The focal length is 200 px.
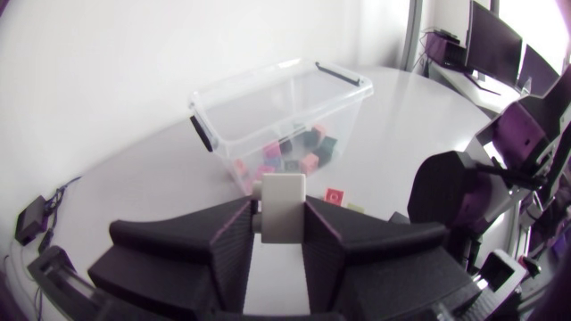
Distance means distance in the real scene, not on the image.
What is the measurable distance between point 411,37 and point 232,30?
0.842 meters

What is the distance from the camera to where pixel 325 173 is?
40.1cm

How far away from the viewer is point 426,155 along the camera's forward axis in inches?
16.17

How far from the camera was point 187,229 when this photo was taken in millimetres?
48

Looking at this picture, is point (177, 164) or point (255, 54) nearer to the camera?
point (177, 164)

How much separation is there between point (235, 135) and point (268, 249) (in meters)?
0.230

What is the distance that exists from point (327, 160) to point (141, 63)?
1.755 ft

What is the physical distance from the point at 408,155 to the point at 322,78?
27.7 centimetres

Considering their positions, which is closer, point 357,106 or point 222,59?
point 357,106

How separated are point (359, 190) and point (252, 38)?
0.538 metres

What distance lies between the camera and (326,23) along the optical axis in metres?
0.708

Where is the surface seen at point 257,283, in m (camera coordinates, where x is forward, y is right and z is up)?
(0.248, -0.029, -0.205)

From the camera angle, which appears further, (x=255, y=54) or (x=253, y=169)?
(x=255, y=54)

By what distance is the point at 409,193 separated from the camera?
33.9 cm

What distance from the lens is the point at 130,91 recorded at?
443 mm

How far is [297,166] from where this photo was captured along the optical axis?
343mm

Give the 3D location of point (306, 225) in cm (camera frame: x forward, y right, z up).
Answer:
(8.6, 1.3, -3.6)

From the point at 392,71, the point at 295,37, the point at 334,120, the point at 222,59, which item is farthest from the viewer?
the point at 392,71

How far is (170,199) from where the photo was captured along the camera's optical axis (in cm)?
36.9

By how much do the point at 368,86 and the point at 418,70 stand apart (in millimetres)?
1415

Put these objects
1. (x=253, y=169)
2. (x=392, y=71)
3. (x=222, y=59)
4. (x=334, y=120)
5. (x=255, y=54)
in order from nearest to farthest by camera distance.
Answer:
(x=253, y=169)
(x=334, y=120)
(x=222, y=59)
(x=255, y=54)
(x=392, y=71)

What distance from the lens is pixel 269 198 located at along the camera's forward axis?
0.302 feet

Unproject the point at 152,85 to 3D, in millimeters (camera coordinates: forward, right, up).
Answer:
(476, -353, 171)
